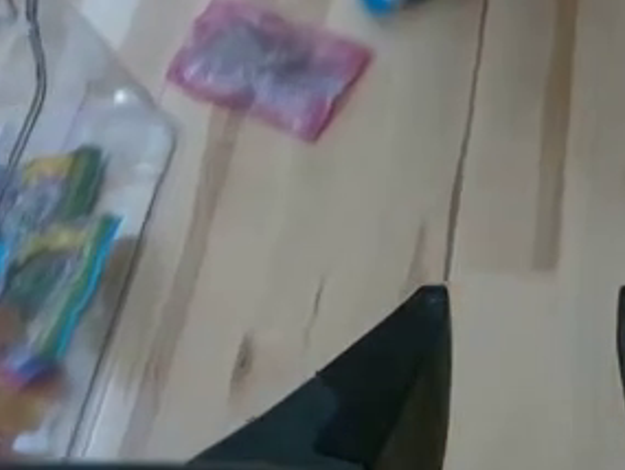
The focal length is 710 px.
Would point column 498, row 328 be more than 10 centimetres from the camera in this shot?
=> Yes
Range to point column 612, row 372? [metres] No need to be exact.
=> I'd estimate 0.24 metres.
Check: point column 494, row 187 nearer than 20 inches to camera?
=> Yes
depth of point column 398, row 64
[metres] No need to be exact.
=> Looks like 0.34 metres.
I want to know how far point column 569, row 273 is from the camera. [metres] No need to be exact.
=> Roughly 0.26 metres from the viewpoint.
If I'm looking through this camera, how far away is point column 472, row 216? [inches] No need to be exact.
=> The camera is 11 inches from point column 472, row 216.
